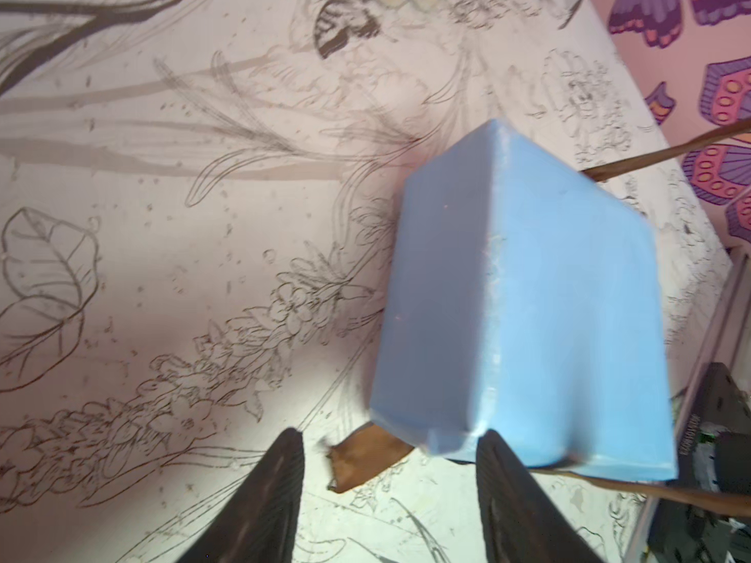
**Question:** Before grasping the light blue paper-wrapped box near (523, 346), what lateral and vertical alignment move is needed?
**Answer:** 4.7 cm right, then 0.3 cm up.

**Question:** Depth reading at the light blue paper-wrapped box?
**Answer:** About 12.5 cm.

